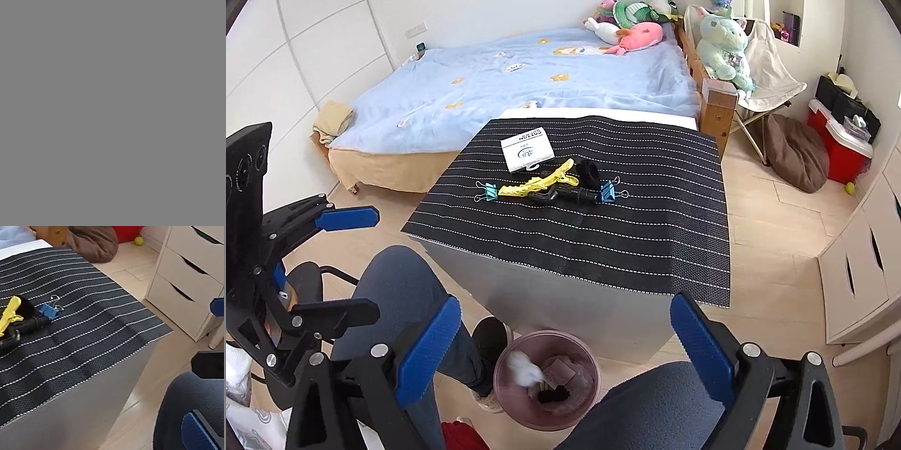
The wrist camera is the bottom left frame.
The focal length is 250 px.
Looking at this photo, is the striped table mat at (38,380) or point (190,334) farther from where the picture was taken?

point (190,334)

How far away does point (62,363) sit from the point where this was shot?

11.4 inches

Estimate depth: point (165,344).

42.9 inches

